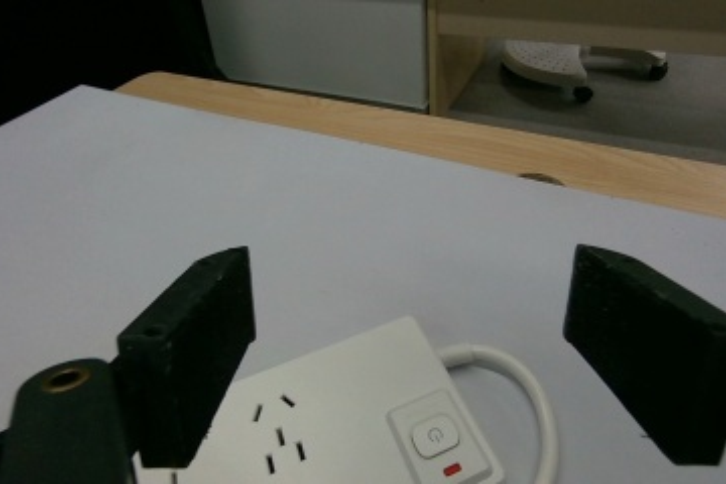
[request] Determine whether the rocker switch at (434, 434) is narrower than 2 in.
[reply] yes
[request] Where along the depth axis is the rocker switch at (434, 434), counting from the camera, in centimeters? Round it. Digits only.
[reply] 17
